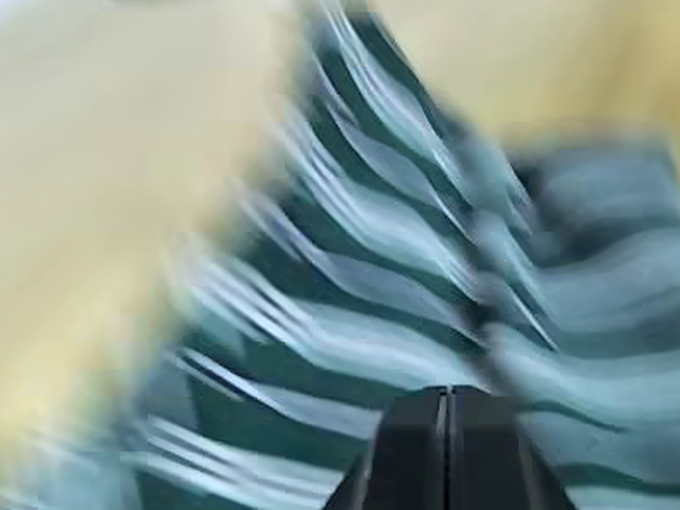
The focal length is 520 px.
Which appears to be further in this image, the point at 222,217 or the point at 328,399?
the point at 222,217

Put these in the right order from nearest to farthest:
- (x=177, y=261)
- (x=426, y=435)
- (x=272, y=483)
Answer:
(x=426, y=435)
(x=272, y=483)
(x=177, y=261)

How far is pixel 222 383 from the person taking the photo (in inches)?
6.78

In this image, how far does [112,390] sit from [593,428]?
0.507ft

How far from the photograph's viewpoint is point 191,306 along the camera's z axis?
202 mm

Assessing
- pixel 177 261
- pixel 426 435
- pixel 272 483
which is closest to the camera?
pixel 426 435

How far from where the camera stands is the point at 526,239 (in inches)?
7.10

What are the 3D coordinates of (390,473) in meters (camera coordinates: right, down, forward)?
(0.006, 0.028, 0.064)

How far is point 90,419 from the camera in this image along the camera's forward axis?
176mm

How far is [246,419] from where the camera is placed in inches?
6.34

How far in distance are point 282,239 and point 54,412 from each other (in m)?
0.098

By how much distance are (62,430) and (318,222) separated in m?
0.113

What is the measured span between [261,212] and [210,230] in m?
0.024

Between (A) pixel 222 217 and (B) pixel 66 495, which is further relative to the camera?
(A) pixel 222 217

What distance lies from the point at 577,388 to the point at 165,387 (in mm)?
130

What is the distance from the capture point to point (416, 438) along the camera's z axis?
69 mm

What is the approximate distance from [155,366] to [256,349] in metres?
0.035

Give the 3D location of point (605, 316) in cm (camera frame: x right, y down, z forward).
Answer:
(8.3, 1.8, 15.2)

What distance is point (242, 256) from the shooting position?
21.2cm

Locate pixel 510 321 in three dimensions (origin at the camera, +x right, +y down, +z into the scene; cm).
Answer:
(5.4, 2.1, 15.9)

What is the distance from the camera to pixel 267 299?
0.194 meters

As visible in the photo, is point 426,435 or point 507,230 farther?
point 507,230

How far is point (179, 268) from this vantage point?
228mm
